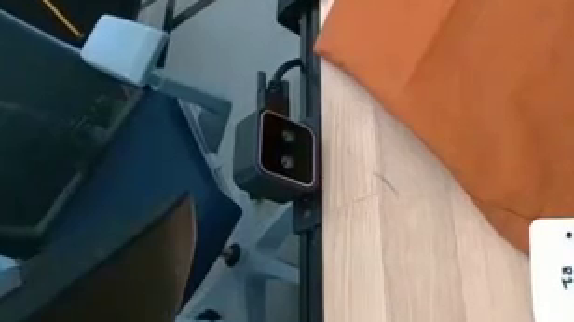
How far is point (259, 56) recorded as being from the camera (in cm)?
213.6

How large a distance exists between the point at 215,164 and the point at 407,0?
755mm

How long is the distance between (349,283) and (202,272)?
70.1 centimetres

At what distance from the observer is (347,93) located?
0.395m

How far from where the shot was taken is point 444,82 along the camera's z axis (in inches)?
12.81

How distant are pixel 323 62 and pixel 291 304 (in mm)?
1125

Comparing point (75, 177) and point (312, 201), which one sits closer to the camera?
point (312, 201)

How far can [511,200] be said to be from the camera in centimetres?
27.3

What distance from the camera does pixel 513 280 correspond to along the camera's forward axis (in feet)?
0.870

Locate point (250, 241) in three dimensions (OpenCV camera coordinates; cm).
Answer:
(-8.4, 19.4, 151.7)

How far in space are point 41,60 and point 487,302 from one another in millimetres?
1132

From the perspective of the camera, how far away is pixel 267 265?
1.438m

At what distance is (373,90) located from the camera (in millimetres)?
364

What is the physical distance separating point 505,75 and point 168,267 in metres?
0.248

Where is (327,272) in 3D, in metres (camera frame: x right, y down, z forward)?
(0.024, 0.064, 0.353)

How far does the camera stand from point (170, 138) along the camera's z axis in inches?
45.74

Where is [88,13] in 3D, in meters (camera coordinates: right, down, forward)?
(-0.875, -0.660, 2.750)

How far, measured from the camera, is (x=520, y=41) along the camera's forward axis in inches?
11.80

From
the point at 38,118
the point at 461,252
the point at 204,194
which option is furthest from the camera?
the point at 38,118

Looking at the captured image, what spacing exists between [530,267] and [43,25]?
2566 mm

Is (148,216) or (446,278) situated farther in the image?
(446,278)

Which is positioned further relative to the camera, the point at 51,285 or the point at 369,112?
the point at 369,112

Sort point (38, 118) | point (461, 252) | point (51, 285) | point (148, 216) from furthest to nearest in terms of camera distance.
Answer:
1. point (38, 118)
2. point (461, 252)
3. point (148, 216)
4. point (51, 285)
